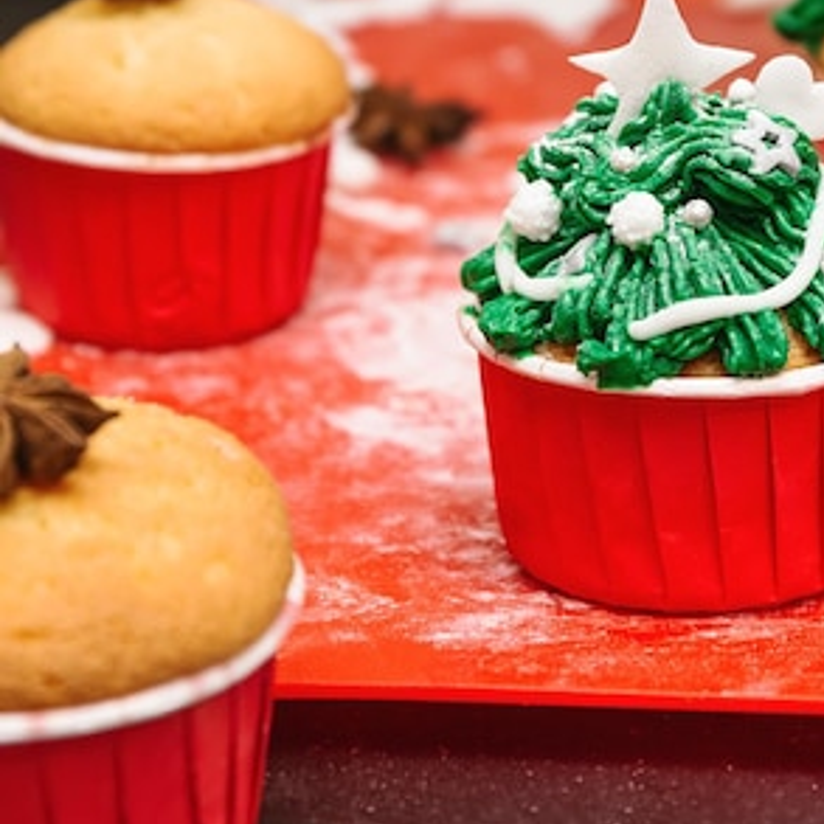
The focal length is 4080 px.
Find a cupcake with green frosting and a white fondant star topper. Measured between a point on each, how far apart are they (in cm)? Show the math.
Cupcake with green frosting: at (693, 333), depth: about 61.9 cm
White fondant star topper: at (659, 54), depth: about 64.4 cm
Offset across the image: about 4.3 cm
Depth offset = 64.4 - 61.9 = 2.5 cm
Total distance = sqrt(offset across the image^2 + depth offset^2) = sqrt(4.3^2 + 2.5^2) = 5.0 cm
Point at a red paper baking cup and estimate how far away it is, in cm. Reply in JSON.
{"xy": [690, 476], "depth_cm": 62.7}
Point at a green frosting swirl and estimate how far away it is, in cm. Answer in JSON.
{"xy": [687, 246], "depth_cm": 62.6}
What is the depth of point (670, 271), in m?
0.622
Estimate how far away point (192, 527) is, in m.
0.548
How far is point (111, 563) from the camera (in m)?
0.538
